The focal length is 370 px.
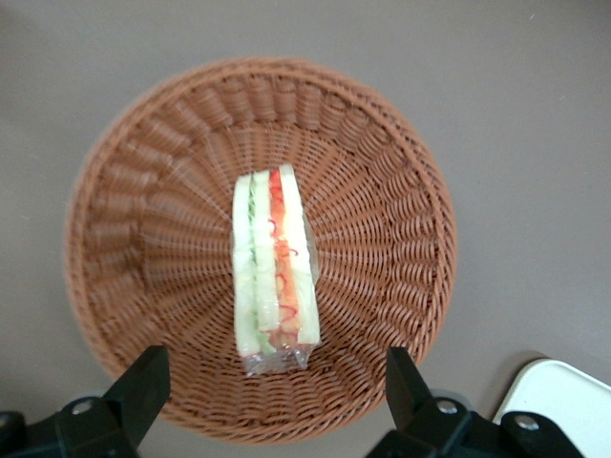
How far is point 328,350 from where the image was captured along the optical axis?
0.33 meters

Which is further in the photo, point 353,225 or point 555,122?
point 555,122

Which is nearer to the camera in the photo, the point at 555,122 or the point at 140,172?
the point at 140,172

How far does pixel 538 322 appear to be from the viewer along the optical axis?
0.35 m

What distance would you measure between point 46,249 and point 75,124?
0.11 m

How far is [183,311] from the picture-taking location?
12.54 inches

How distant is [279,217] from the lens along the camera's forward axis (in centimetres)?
25.3

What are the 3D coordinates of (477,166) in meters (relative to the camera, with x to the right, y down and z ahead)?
(0.158, -0.063, 0.343)

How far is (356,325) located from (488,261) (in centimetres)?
14.1

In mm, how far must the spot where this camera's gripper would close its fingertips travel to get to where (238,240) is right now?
102

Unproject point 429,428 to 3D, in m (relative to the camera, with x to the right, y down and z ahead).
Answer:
(0.031, 0.050, 0.095)

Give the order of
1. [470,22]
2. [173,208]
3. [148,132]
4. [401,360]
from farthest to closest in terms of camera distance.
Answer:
[470,22]
[173,208]
[148,132]
[401,360]

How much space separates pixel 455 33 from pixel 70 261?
0.38m

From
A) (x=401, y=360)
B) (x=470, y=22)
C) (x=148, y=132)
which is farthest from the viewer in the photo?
(x=470, y=22)

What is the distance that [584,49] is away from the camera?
1.129 ft

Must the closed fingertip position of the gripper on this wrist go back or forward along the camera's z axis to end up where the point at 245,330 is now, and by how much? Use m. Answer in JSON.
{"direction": "forward", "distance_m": 0.049}

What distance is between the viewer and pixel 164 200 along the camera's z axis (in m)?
0.31

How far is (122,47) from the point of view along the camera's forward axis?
1.030 feet

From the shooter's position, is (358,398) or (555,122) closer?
(358,398)

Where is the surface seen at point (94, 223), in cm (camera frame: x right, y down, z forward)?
(-16.2, -0.8, 28.1)

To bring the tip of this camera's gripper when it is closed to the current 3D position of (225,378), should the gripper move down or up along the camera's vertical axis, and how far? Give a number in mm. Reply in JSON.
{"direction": "down", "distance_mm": 71}

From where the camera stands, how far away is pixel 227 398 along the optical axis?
0.990ft

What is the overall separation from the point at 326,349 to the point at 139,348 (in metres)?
0.15

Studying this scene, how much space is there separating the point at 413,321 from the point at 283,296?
127 mm

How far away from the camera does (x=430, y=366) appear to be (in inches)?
13.75

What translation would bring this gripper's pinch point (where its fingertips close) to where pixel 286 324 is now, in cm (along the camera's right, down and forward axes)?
(0.0, 0.0, 4.9)

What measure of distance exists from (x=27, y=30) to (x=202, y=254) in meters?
0.24
